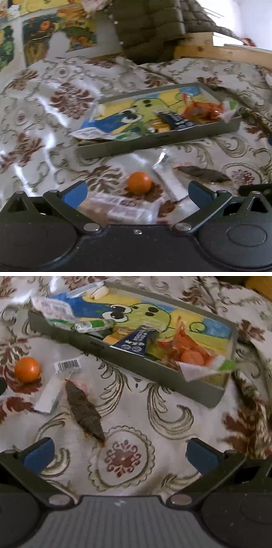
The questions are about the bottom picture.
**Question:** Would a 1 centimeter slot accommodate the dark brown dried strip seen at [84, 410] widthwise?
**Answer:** No

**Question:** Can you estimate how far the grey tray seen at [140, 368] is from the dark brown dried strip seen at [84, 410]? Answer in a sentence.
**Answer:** In the real scene, the dark brown dried strip seen at [84, 410] and the grey tray seen at [140, 368] are separated by 9.6 centimeters, point to point.

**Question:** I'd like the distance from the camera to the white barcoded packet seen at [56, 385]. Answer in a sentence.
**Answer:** The range from the camera to the white barcoded packet seen at [56, 385] is 25.2 centimeters.

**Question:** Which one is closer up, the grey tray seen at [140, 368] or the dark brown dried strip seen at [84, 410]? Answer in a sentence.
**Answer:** Comparing how far the grey tray seen at [140, 368] and the dark brown dried strip seen at [84, 410] are from the camera, the nearer is the dark brown dried strip.

